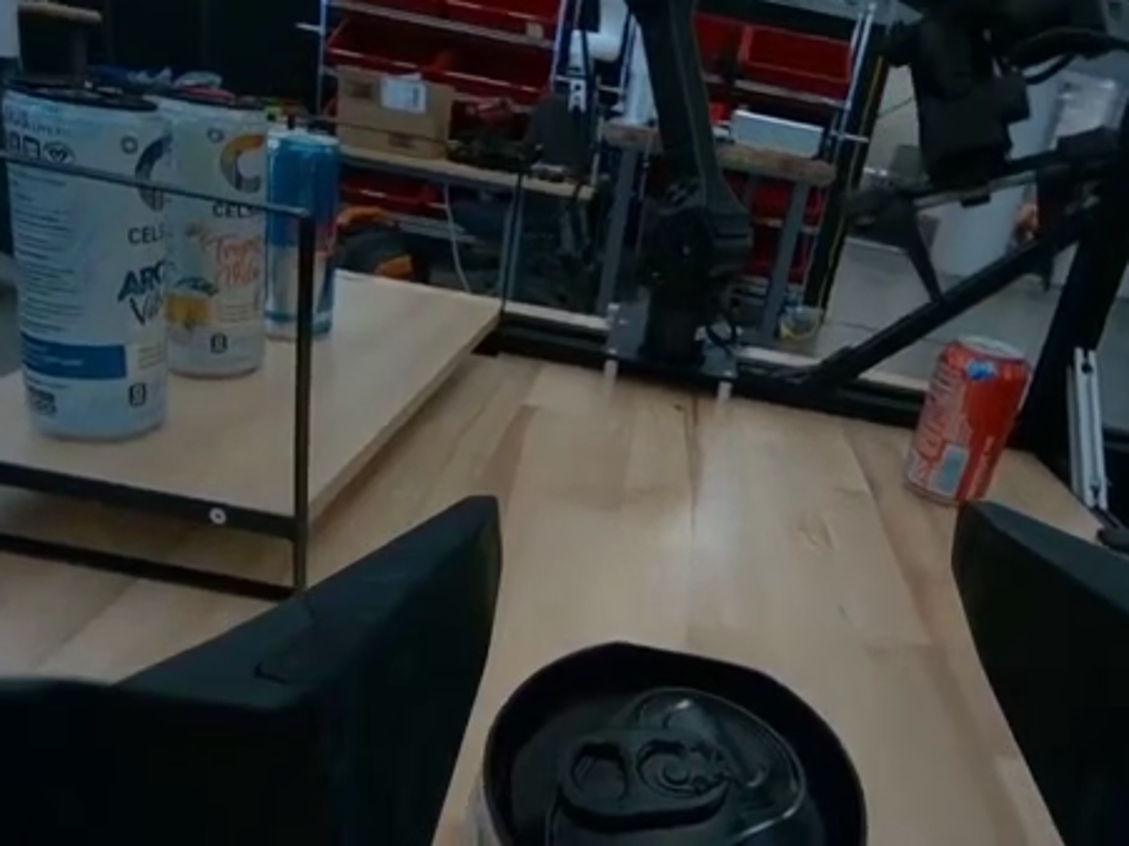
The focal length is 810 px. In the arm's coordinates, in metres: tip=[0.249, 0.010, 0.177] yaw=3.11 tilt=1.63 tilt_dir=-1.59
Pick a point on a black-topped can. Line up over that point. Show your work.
Black-topped can: at (647, 752)
Going straight down, the gripper lands at: (697, 746)
Error right in the image ≈ -0.007 m
Error up in the image ≈ -0.003 m
Image right, in the arm's axes = (cos(yaw), sin(yaw)) = (cos(3.11), sin(3.11)) = (-1.000, 0.032)
Image up, in the arm's axes = (-sin(yaw), cos(yaw)) = (-0.032, -1.000)
Move = error right × image right + error up × image up = -0.007 × (-1.000, 0.032) + (-0.003) × (-0.032, -1.000) = (0.007, 0.003) m
Goal = tip + move = (0.249, 0.010) + (0.007, 0.003) = (0.256, 0.013) m
Length of the move = √(0.007² + 0.003²) = 0.008 m
Already lined up (within 0.02 m)? 0.008 < 0.02, so yes
